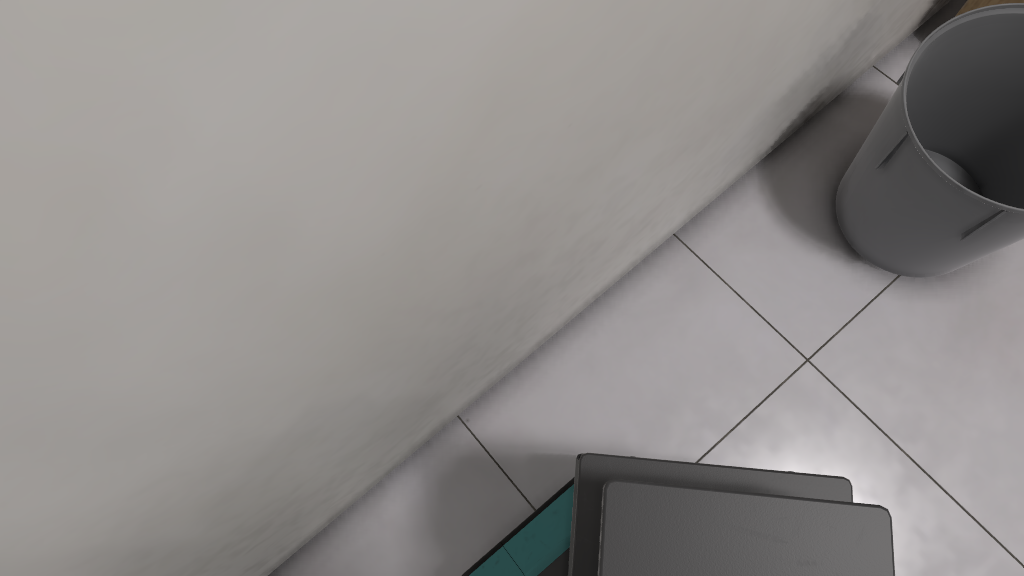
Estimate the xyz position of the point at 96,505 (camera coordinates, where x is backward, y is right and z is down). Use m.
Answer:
(-0.420, -0.264, 0.138)

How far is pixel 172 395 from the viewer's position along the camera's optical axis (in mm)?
381

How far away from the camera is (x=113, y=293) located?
0.938 ft

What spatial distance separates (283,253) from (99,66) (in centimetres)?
15.0

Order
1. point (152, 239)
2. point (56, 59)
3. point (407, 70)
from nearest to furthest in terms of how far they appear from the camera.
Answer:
point (56, 59), point (152, 239), point (407, 70)

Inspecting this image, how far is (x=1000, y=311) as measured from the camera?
34.06 inches

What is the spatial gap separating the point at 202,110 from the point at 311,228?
109 mm

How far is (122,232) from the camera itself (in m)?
0.26

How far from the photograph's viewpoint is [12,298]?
0.25m

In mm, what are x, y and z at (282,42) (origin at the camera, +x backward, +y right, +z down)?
(-245, -85, -91)

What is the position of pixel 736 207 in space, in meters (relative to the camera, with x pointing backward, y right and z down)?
(-0.950, 0.322, -0.116)

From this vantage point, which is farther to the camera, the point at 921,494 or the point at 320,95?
the point at 921,494

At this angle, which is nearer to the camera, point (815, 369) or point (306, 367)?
point (306, 367)

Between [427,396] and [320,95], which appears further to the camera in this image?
[427,396]

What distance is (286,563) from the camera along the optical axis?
883 millimetres

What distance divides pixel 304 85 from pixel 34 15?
98 mm

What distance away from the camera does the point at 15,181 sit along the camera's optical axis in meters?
0.22

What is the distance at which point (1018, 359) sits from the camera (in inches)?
33.30

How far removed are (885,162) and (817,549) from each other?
53.2cm

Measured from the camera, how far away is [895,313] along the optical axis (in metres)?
0.88

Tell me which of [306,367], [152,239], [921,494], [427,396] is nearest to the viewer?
[152,239]

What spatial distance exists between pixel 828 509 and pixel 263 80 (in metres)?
0.36

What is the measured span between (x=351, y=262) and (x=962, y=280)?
84.8cm
